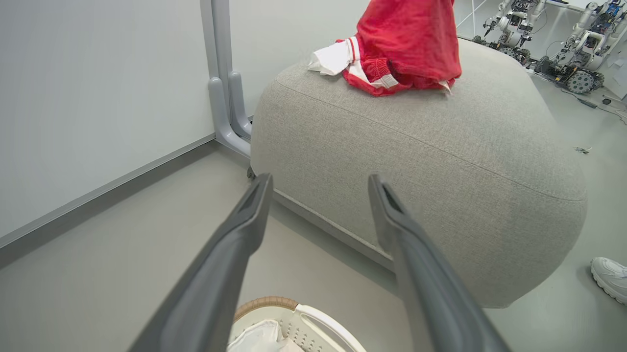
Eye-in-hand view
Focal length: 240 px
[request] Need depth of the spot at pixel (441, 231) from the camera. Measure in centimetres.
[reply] 33.9 centimetres or so.
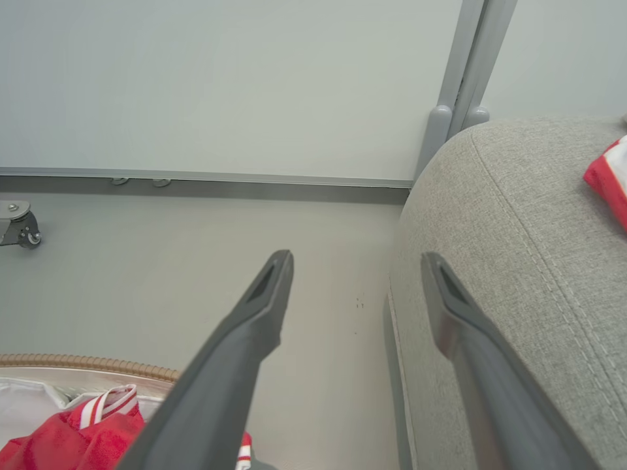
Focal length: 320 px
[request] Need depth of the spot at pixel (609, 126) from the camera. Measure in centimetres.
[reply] 24.1 centimetres or so.
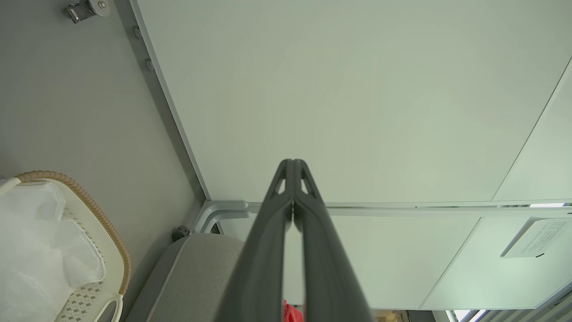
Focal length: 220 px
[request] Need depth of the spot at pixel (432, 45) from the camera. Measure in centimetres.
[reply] 52.9 centimetres or so.
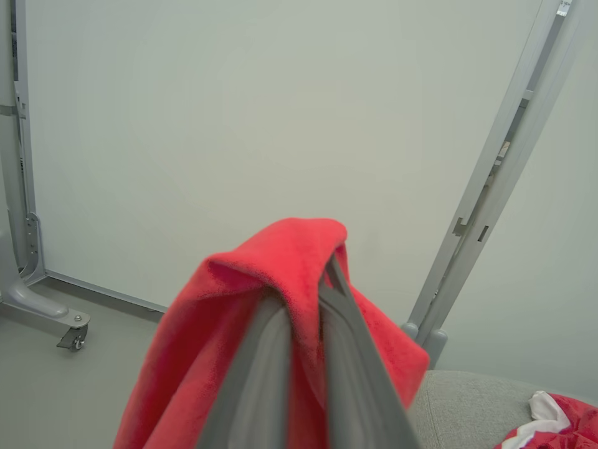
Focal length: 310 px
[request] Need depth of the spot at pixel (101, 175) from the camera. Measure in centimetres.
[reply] 69.0 centimetres or so.
